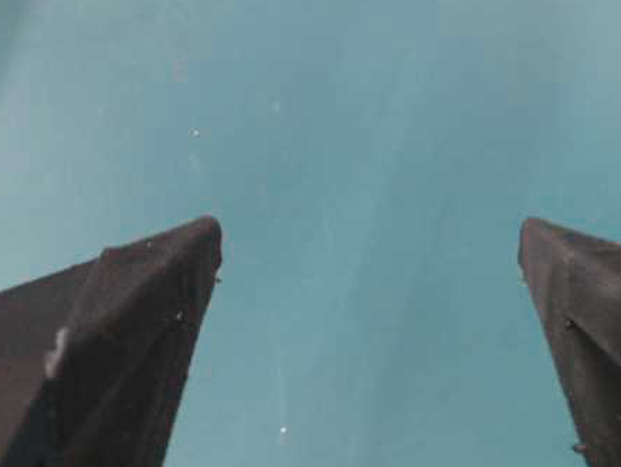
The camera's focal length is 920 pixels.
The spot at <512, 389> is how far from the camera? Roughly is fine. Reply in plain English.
Roughly 0.23 meters.

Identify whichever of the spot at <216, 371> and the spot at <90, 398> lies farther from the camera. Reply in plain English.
the spot at <216, 371>

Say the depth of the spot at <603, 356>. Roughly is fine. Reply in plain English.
Close to 0.12 meters.

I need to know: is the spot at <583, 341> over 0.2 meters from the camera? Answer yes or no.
no

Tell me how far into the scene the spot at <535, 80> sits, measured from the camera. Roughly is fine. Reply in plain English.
Roughly 0.23 meters.

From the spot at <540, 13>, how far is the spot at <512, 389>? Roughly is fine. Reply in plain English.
Approximately 0.10 meters.

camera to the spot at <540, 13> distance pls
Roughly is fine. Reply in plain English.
Close to 0.23 meters.

